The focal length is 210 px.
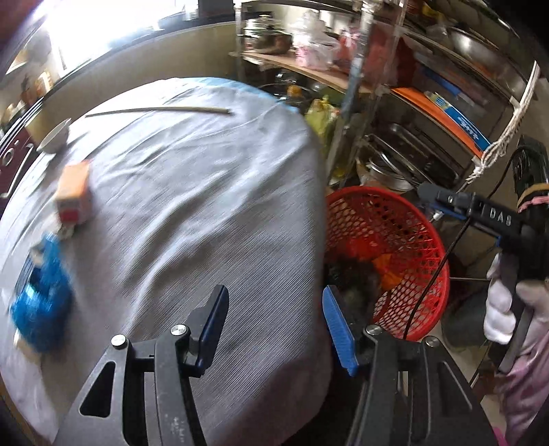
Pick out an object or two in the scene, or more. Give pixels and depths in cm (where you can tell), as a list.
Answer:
- white bowl (55, 137)
- orange carton (74, 192)
- metal rack (412, 154): 52.5 cm
- thin stick (191, 109): 31.8 cm
- crumpled blue wrapper (41, 309)
- grey tablecloth (206, 206): 21.1 cm

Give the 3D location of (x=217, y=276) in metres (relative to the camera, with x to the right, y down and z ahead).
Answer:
(-0.049, 0.035, 0.176)

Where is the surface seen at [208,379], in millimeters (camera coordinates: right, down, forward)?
(-52, 114, 133)

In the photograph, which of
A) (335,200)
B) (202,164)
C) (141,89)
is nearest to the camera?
(202,164)

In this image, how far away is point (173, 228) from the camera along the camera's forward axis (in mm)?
196

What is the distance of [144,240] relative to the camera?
0.188 meters

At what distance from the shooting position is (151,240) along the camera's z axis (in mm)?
188

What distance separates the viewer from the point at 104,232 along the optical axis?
19.1 centimetres

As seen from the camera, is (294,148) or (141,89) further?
(141,89)

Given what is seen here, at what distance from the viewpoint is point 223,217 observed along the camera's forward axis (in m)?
0.201

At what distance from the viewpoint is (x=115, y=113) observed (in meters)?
0.350

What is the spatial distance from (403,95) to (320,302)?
1.673 ft

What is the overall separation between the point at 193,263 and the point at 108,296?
0.102 m

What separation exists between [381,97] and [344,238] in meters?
0.396

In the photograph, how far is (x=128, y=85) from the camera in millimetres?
871

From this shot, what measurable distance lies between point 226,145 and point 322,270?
0.661ft

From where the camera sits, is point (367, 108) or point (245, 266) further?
point (367, 108)

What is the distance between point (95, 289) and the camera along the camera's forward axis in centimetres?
15.8
